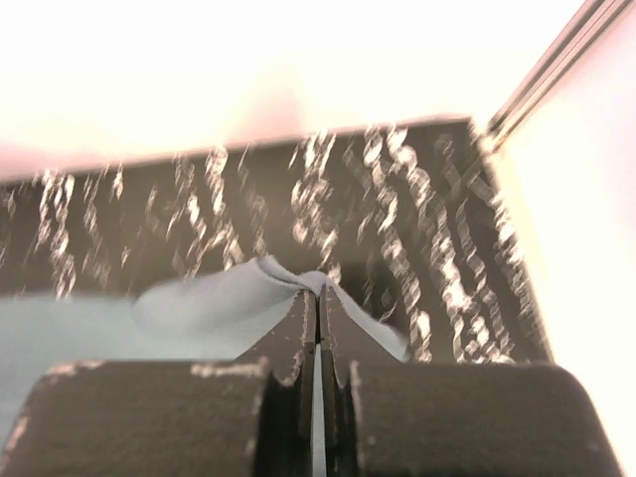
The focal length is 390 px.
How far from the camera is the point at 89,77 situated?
0.375 m

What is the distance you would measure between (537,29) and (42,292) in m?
0.656

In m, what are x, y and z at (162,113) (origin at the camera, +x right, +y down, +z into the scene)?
(-0.185, -0.150, 0.448)

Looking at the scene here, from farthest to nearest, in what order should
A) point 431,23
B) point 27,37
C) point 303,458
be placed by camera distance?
point 431,23
point 27,37
point 303,458

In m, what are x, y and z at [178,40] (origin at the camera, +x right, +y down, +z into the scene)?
(-0.132, -0.186, 0.353)

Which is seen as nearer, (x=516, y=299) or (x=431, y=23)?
(x=431, y=23)

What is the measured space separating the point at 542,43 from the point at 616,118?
0.123 meters

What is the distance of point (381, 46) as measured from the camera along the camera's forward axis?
406 millimetres

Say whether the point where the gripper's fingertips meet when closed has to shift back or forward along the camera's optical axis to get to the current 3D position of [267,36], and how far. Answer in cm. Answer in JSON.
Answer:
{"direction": "forward", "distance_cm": 21.9}

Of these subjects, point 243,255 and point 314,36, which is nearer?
point 314,36

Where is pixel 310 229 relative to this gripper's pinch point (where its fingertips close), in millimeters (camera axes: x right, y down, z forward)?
(-13, -37, 364)

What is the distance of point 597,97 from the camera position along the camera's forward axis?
1.378 feet

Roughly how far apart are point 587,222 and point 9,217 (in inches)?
28.68

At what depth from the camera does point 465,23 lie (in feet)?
1.300

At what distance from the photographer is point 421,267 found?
504 mm

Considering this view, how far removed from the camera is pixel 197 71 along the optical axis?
15.51 inches

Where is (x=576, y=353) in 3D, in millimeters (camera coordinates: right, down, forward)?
(323, 140, 487)

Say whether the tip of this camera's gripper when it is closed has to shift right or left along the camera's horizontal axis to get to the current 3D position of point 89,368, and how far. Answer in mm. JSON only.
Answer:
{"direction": "left", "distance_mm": 19}

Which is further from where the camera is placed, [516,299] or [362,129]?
[362,129]

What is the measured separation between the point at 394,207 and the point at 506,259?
0.535 feet

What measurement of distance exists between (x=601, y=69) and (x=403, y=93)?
0.211 metres

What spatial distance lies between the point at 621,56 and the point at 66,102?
57.0 cm

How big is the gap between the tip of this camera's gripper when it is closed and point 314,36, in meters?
0.318

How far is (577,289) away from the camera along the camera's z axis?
1.626 feet

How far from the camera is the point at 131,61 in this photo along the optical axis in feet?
1.202

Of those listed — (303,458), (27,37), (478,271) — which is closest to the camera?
(303,458)

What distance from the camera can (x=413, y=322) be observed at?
484mm
